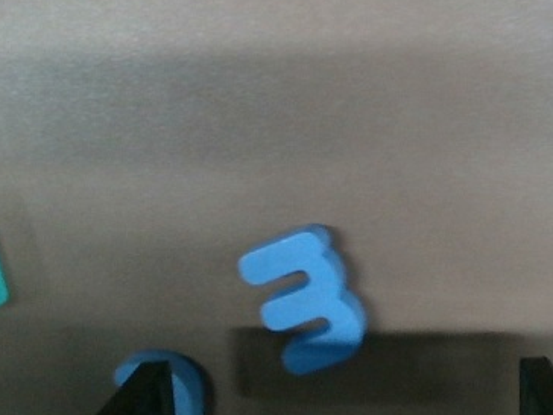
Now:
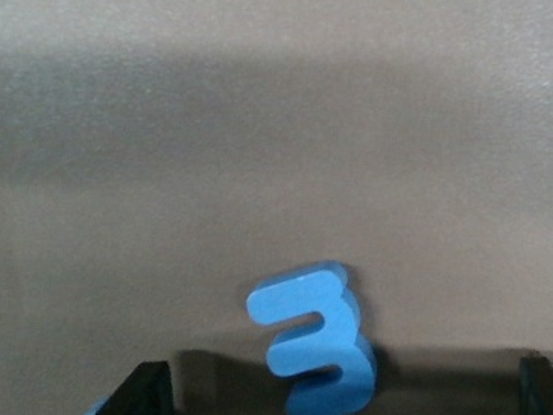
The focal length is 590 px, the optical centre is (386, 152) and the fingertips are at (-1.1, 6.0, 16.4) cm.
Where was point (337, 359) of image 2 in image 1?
[324, 312]
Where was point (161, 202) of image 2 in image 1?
[158, 182]
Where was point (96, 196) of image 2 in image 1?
[101, 181]
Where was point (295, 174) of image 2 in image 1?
[274, 146]
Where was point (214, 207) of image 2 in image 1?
[205, 183]
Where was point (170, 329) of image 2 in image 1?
[180, 296]
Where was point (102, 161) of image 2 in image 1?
[103, 149]
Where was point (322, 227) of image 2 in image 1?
[304, 193]
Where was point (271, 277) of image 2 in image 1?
[260, 242]
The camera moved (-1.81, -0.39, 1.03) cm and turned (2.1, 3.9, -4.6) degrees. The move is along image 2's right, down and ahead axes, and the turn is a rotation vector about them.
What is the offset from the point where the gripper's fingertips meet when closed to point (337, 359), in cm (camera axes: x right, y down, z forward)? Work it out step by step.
Same point in image 1: (324, 312)
Lens distortion: small
Without the rotation = (324, 312) rotated by (-2.1, -3.9, 4.6) degrees = (268, 330)
Parallax in x = 268 - 337 = -69 px
Pixels from centre = 268 - 386 = -118 px
Depth = (focal length * move right - pixels from centre * move ahead) / parallax = (590 * (-1.81) - (-118) * 1.03) / (-69) = (-1067.9 - (-121.54)) / (-69) = -946.36 / (-69) = 13.7 cm
Right of the camera = (x - centre x) * depth / focal length = (337 - 386) * 13.7 / 590 = -1.1 cm
Down from the camera = (y - centre y) * depth / focal length = (359 - 152) * 13.7 / 590 = 4.8 cm
From the fingertips = (right, down, depth) - fingertips = (-1.1, 4.8, 13.7) - (-1.1, 6.0, 16.4) = (0.0, -1.2, -2.7) cm
Between the fingers? maybe
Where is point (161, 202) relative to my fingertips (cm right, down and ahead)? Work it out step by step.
Same point in image 1: (158, 182)
Lens distortion: small
Without the rotation = (158, 182) rotated by (-2.1, -3.9, 4.6) degrees = (107, 184)
Parallax in x = 107 - 161 = -54 px
Pixels from centre = 107 - 386 = -279 px
Depth = (focal length * move right - pixels from centre * move ahead) / parallax = (590 * (-1.81) - (-279) * 1.03) / (-54) = (-1067.9 - (-287.37)) / (-54) = -780.53 / (-54) = 14.5 cm
Right of the camera = (x - centre x) * depth / focal length = (161 - 386) * 14.5 / 590 = -5.5 cm
Down from the camera = (y - centre y) * depth / focal length = (202 - 152) * 14.5 / 590 = 1.2 cm
From the fingertips = (right, down, depth) - fingertips = (-5.5, 1.2, 14.5) - (-1.1, 6.0, 16.4) = (-4.4, -4.8, -1.9) cm
Between the fingers? no
